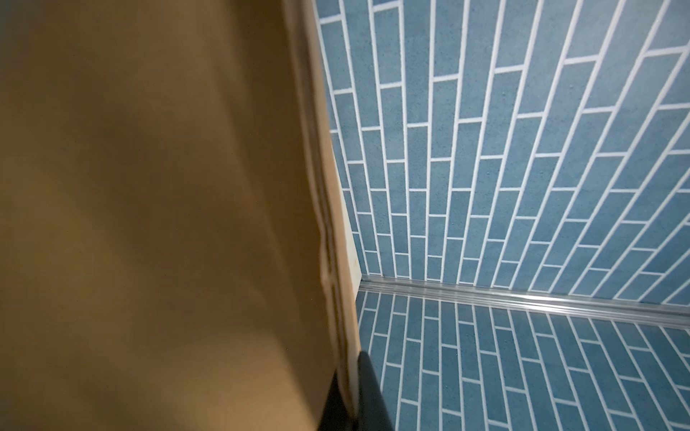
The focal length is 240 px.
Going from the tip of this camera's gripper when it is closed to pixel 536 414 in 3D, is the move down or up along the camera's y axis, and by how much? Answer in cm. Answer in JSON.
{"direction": "down", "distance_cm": 29.1}

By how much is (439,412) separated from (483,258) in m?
0.324

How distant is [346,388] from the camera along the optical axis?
0.238 feet

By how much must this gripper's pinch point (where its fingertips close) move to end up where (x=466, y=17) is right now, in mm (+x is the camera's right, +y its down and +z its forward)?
(153, -307, 224)

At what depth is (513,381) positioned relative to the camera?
51.3 centimetres

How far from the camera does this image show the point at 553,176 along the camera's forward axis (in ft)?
1.372

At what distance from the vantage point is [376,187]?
0.524m

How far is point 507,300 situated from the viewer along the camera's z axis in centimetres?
61.2

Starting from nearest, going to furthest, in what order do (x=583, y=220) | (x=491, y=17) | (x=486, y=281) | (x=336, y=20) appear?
(x=491, y=17) < (x=336, y=20) < (x=583, y=220) < (x=486, y=281)

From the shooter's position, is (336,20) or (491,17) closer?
(491,17)

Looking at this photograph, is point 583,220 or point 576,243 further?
point 576,243

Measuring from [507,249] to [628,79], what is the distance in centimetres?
32.2

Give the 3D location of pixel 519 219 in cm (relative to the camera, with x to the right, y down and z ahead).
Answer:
(33.7, -1.3, 48.6)

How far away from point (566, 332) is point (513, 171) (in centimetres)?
40.5

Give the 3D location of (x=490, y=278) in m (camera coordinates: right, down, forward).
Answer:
(0.352, 0.126, 0.617)

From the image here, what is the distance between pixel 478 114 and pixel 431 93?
8.2 cm

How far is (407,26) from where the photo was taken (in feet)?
1.116

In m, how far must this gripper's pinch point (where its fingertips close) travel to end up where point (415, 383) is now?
0.544

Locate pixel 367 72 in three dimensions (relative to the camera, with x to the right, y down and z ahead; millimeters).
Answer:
(26, -230, 390)

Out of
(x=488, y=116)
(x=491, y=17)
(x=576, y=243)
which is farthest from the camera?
(x=576, y=243)

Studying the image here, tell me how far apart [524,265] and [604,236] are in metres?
0.147

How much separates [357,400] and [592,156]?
51.4 cm

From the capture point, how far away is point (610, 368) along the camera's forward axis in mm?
500

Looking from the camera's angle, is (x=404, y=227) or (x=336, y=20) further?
(x=404, y=227)

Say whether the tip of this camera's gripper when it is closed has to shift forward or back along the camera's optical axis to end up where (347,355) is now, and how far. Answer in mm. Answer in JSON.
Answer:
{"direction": "back", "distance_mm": 23}

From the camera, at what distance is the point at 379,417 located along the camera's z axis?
0.064 metres

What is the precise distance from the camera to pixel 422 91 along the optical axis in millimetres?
386
